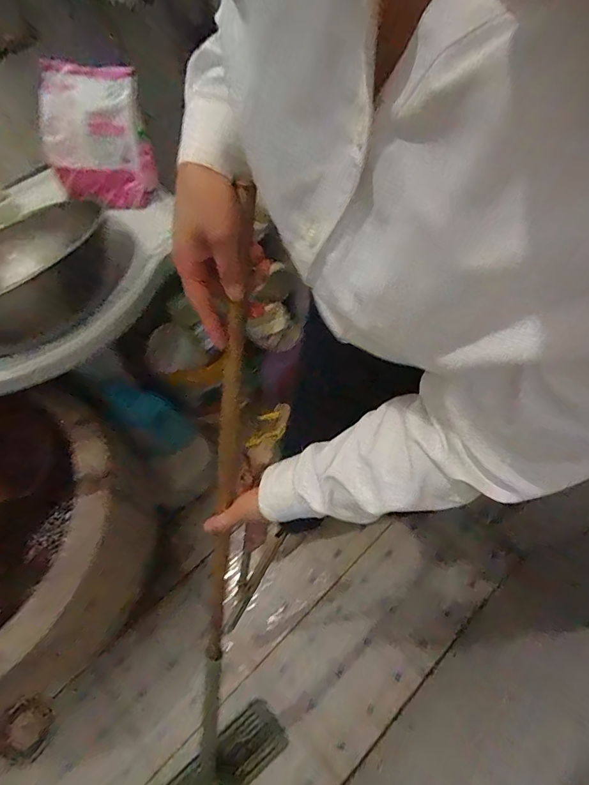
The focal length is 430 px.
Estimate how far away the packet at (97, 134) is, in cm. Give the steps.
Endpoints: (76, 62), (109, 208)
True span ≈ 25.8 cm
Span in the image = sqrt((109 - 76)^2 + (208 - 62)^2) = 150 px
Distance from the camera = focal length * true span / span in the image = 430 * 25.8 / 150 = 74.0 cm
